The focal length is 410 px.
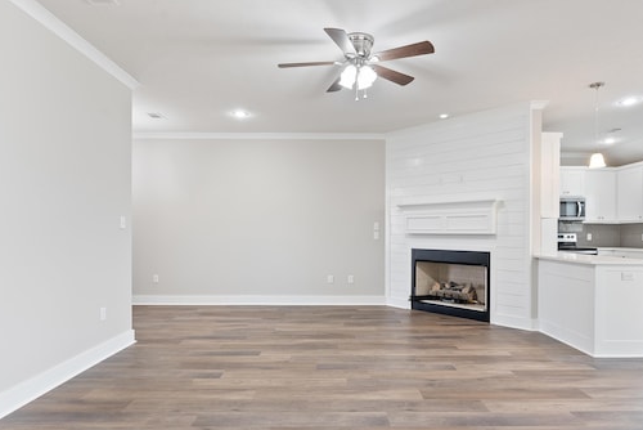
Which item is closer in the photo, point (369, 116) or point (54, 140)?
point (54, 140)

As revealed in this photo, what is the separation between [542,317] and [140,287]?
587 cm

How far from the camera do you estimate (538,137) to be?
5052 mm

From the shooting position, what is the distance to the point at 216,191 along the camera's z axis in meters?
6.73

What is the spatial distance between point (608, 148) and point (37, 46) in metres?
8.20

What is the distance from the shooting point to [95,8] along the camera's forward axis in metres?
3.05

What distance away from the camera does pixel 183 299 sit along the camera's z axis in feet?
21.8

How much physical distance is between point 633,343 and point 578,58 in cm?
271

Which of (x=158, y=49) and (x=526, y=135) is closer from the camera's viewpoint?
(x=158, y=49)

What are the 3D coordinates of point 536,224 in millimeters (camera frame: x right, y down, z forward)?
(2678, 125, 5039)

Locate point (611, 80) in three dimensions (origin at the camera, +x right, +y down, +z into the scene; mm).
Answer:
(2975, -1373, 4202)

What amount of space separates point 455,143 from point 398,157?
0.99 m

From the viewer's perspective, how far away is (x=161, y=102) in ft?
17.0

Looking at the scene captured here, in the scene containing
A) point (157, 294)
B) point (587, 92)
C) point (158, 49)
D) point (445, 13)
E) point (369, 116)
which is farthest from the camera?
point (157, 294)

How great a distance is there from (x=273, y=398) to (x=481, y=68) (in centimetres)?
349

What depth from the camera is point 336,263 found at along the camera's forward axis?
21.8 ft

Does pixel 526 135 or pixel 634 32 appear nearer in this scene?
pixel 634 32

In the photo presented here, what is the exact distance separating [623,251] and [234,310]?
21.3 feet

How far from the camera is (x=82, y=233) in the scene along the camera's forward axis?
3.58m

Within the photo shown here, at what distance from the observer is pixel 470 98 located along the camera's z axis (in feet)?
16.1

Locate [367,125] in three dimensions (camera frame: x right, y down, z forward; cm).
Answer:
(68, -131, 613)

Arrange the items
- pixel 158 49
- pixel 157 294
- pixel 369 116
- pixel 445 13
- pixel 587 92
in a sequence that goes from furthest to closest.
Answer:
1. pixel 157 294
2. pixel 369 116
3. pixel 587 92
4. pixel 158 49
5. pixel 445 13

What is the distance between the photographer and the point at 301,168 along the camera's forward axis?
22.1 feet
